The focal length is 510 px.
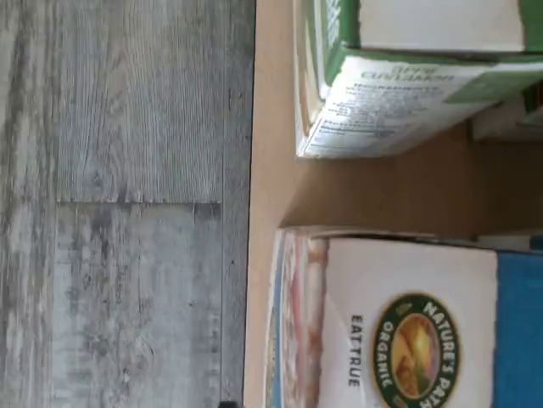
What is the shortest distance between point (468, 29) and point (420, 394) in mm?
90

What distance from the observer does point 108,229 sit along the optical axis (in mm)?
410

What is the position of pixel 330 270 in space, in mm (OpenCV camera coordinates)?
(13, 14, 124)

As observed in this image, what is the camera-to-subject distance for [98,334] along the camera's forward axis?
0.41 metres

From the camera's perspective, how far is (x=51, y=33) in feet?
1.37

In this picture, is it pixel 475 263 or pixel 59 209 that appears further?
pixel 59 209

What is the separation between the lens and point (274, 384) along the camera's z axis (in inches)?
8.79

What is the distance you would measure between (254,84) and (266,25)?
3.9 cm

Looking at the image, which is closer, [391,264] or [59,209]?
[391,264]

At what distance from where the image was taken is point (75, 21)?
1.374 ft

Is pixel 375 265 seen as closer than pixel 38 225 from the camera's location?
Yes

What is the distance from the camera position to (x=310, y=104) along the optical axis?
0.21 metres

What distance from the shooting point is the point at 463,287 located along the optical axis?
0.12 meters

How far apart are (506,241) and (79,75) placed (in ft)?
1.12

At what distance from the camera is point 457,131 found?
329 millimetres

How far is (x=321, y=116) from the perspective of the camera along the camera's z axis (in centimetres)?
20.1

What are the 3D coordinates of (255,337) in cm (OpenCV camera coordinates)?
(-1.5, 7.9, 32.6)

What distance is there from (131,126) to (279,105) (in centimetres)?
14.5

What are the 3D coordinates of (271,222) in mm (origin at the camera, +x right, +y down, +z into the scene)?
(-4, 6, 329)

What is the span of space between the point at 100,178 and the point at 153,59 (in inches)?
4.16

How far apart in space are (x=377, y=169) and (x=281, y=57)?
9.5cm
